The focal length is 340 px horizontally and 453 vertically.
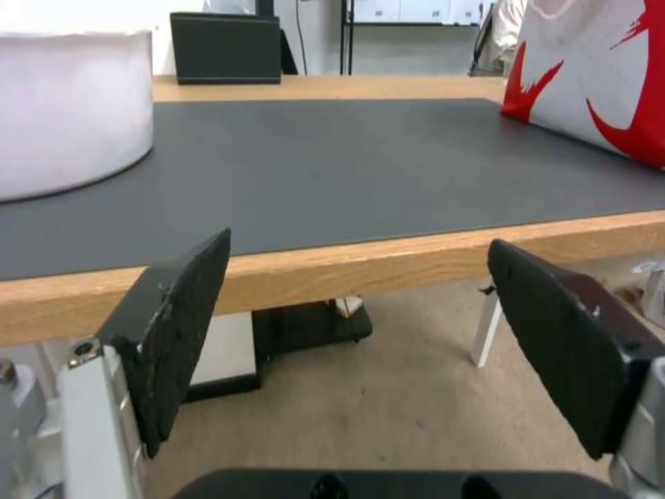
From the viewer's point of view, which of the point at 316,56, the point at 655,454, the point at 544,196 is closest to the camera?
the point at 655,454

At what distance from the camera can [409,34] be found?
9.935ft

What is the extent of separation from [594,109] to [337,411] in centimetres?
93.2

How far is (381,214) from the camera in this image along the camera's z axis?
288 mm

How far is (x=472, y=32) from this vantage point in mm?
3140

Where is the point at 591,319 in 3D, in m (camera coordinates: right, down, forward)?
(0.064, 0.013, 0.081)

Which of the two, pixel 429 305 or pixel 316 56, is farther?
pixel 316 56

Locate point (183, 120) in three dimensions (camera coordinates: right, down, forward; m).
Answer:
(-0.204, -0.135, 0.466)

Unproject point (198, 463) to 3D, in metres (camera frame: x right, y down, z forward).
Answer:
(-0.387, 0.465, 0.974)

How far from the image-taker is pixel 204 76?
2.207 feet

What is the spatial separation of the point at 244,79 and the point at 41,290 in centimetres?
56.4

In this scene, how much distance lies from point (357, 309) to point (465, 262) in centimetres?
116.1

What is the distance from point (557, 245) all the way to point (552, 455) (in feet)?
3.371

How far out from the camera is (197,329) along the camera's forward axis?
4.17 inches

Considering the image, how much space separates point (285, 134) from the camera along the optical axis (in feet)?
1.435

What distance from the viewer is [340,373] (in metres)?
1.226

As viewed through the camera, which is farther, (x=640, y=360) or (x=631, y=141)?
(x=631, y=141)

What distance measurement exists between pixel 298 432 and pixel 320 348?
30.7 cm

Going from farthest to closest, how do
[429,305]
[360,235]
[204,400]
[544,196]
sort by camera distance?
1. [429,305]
2. [204,400]
3. [544,196]
4. [360,235]

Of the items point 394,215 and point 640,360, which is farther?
point 394,215

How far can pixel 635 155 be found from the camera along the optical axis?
378 millimetres

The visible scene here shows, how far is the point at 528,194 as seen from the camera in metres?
0.330

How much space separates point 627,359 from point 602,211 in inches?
11.99
